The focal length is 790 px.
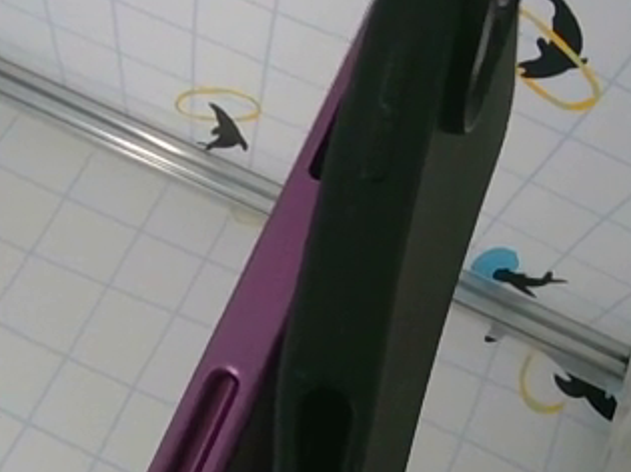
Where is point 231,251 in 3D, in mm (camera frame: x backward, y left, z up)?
(-856, 92, -17)

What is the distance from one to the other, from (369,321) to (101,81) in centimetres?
82.3

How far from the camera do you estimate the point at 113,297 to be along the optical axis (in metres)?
0.811

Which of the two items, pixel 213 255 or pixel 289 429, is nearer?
pixel 289 429

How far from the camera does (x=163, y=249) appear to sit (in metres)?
0.844

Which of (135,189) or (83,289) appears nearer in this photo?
(83,289)

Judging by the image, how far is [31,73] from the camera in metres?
0.877

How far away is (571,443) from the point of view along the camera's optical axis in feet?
2.701

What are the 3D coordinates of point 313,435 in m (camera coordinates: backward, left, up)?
(-0.065, 0.000, -0.017)

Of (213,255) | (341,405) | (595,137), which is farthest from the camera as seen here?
(213,255)

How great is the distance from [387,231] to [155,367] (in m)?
0.751

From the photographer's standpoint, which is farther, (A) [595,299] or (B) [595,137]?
(A) [595,299]

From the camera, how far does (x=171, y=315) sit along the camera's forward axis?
812 mm

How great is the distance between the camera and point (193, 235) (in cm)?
85.7

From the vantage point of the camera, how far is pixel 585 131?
622mm

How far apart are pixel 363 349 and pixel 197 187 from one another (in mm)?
817

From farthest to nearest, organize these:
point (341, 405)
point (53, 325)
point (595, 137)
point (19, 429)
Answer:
point (53, 325)
point (19, 429)
point (595, 137)
point (341, 405)

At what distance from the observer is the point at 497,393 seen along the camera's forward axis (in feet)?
2.738

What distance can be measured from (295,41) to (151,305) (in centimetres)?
31.5

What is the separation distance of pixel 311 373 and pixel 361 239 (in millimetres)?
12

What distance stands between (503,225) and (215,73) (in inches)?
12.24

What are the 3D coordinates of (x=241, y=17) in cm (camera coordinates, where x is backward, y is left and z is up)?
(-67.5, 6.3, 18.3)

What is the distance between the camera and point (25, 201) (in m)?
0.840
